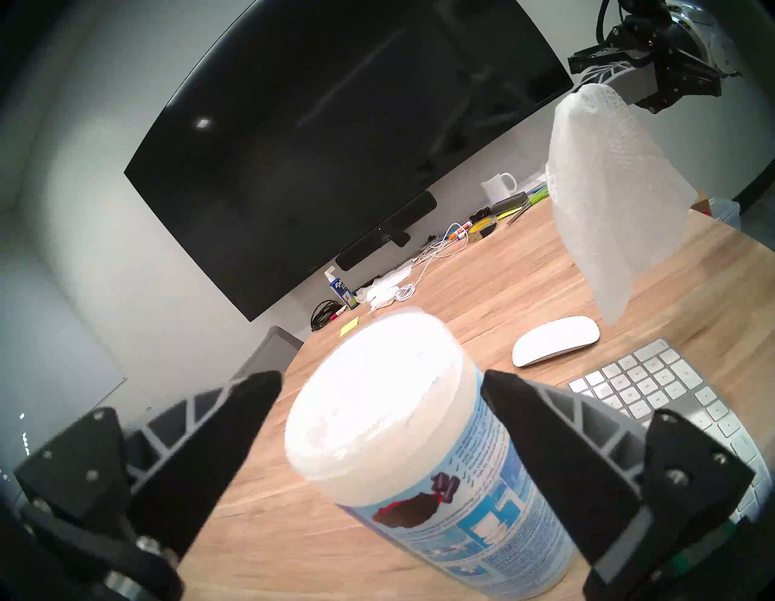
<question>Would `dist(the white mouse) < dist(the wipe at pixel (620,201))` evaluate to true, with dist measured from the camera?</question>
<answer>no</answer>
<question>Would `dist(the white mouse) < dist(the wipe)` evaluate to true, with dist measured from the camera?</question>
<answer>no</answer>
